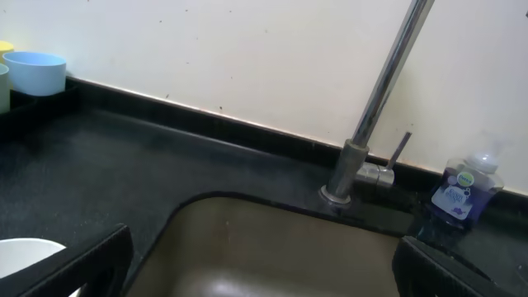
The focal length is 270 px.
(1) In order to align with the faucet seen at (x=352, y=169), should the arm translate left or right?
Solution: right
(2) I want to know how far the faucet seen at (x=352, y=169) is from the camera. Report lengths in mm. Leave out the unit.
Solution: 385
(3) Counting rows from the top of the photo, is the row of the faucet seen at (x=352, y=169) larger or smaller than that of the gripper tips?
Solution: smaller
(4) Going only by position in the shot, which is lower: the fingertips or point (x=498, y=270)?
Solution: point (x=498, y=270)
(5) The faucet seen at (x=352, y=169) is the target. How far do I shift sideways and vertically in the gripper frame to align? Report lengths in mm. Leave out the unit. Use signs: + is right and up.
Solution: [123, -132]
